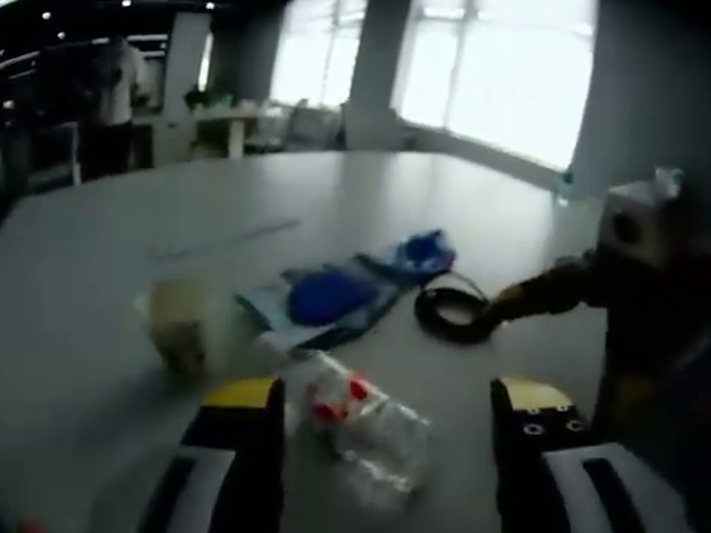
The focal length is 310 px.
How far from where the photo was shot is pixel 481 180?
1.36m

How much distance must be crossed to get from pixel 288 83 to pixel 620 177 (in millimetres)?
4064

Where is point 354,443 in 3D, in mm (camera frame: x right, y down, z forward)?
(-4, 125, 192)

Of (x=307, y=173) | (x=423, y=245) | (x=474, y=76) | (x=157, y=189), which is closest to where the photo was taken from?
(x=423, y=245)

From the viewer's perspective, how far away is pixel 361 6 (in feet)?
8.53

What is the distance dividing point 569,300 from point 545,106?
230.9 cm

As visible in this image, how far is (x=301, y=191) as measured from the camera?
0.76 meters

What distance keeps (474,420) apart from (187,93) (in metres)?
3.82

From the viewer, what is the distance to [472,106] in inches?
85.35

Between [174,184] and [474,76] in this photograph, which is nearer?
[174,184]

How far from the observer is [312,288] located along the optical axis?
14.87 inches

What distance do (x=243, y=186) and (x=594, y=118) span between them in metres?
2.26

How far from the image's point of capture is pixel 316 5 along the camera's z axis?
2997mm

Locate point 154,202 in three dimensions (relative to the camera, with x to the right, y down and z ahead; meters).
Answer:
(-0.465, -0.139, 0.584)

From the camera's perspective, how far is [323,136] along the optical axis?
265.1 cm

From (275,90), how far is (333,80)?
1.25 metres

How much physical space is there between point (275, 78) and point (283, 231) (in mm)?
4404

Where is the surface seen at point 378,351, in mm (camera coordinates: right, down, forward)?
(24, 92, 323)

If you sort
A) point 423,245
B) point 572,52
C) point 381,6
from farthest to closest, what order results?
1. point 381,6
2. point 572,52
3. point 423,245

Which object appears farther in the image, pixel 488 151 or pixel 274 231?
pixel 488 151

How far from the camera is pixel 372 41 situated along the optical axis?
8.586 feet

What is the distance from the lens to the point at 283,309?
1.115 ft

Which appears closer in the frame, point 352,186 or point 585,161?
point 352,186
